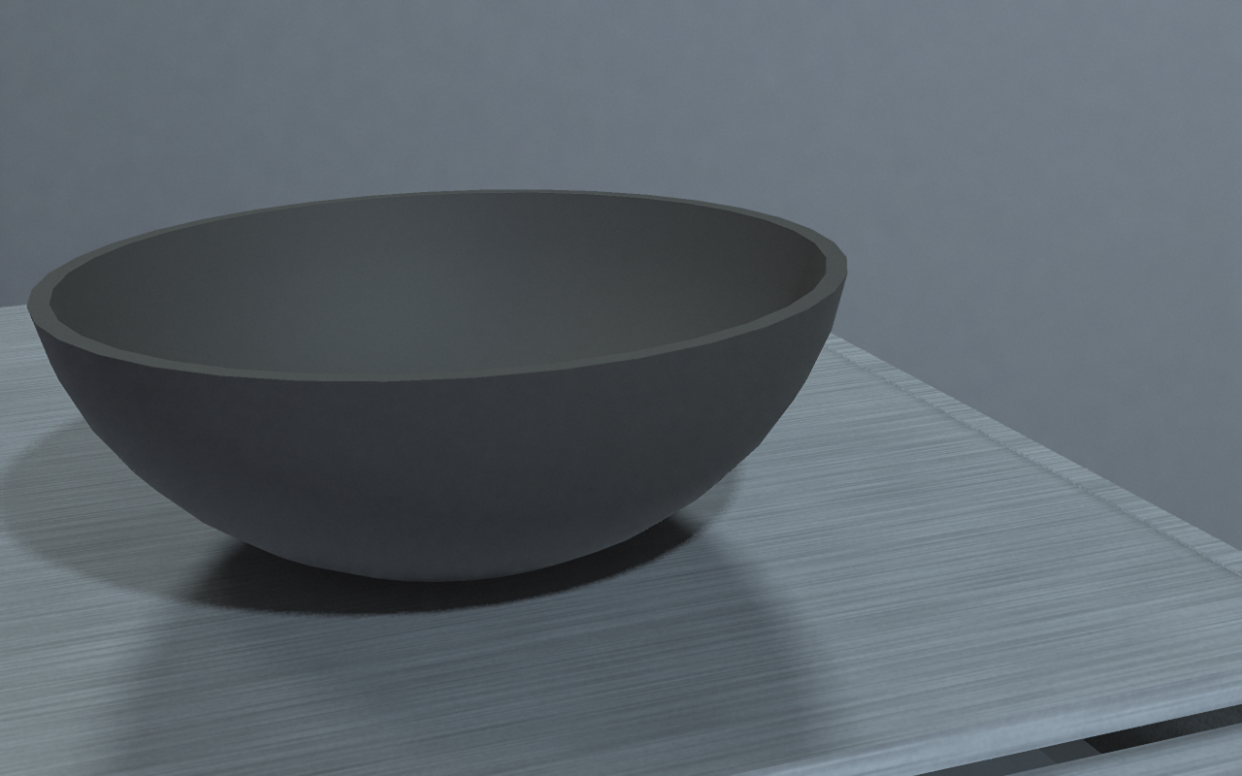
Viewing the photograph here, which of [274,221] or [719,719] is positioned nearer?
[719,719]

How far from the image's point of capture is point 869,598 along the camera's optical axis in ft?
0.797

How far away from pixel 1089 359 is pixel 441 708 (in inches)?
97.68

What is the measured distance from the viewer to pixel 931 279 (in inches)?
104.88

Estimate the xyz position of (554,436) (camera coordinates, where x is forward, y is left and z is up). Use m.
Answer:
(0.216, 0.008, -0.006)

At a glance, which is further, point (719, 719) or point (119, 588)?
point (119, 588)

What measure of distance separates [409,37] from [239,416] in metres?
2.792

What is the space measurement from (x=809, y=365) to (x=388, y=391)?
66mm

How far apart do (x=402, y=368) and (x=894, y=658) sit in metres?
0.118

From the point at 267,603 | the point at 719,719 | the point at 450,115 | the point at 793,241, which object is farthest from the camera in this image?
the point at 450,115

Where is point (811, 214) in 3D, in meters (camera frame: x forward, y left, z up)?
(2.716, -0.289, 0.262)

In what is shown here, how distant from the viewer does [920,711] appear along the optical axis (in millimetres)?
212

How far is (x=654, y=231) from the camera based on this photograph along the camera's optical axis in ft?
1.015

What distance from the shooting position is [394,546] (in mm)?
230

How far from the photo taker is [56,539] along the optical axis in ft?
0.891

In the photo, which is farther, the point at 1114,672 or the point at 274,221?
the point at 274,221

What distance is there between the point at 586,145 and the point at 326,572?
262.3 centimetres

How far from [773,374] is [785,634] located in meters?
0.034

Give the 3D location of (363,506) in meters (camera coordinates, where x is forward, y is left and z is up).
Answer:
(0.222, 0.032, -0.015)

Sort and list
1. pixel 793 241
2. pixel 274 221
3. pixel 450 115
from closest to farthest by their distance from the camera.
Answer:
pixel 793 241, pixel 274 221, pixel 450 115

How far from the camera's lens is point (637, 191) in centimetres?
283.1

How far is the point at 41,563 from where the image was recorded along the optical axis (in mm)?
263

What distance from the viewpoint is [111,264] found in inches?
11.02
